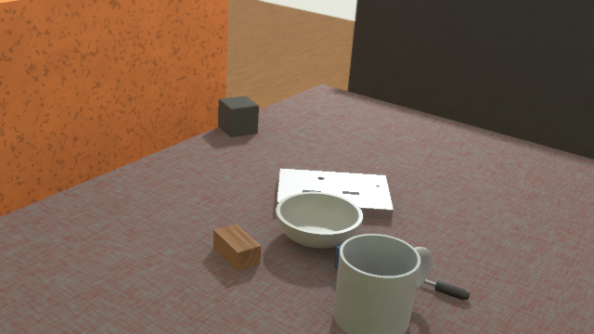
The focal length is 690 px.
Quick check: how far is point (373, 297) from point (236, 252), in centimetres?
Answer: 16.9 cm
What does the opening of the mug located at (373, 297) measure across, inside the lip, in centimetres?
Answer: 7.0 cm
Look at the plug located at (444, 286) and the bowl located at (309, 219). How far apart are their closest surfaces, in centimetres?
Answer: 8.7 cm
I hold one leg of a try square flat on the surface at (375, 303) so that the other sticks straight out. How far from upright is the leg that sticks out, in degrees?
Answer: 89 degrees
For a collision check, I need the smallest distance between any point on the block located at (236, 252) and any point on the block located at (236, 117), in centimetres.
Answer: 30.0 cm
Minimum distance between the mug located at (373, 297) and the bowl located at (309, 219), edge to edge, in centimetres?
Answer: 6.3 cm
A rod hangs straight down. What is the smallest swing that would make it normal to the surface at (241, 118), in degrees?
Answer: 90 degrees
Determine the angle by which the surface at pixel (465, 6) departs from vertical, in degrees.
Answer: 0 degrees
